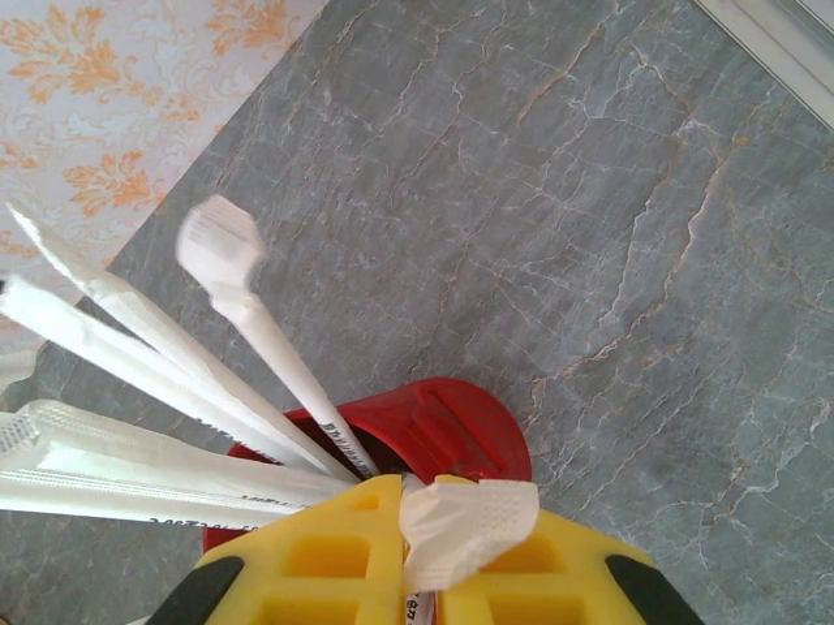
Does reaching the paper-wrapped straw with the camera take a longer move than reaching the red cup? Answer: no
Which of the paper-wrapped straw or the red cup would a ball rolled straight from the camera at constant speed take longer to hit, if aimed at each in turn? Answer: the red cup
